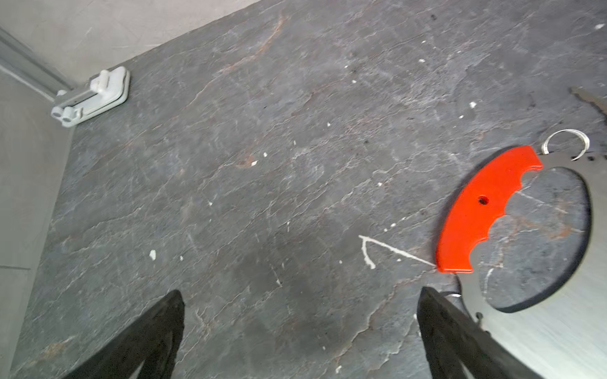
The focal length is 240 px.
what is distance of point (421, 233) to the camera
No need to be exact.
=> 0.19 meters
Estimate the distance that separates point (485, 14) and point (200, 228). No need to be exact.
=> 0.37 meters
Could you tell me how far apart point (191, 139) and point (475, 97) really are? No need to be exact.
=> 0.30 meters
Can you tell how far point (293, 168) is from the camera? No need to be exact.
=> 0.23 meters
If I'm looking through this camera, how far away is point (475, 97)? No need to be exact.
=> 0.22 meters
Which is further into the scene, point (191, 139) or point (200, 228)?
=> point (191, 139)
How far back from the lens is point (485, 14)? No need to be exact.
=> 0.25 meters
Report the depth value at point (310, 118). No need to be exact.
=> 0.25 meters
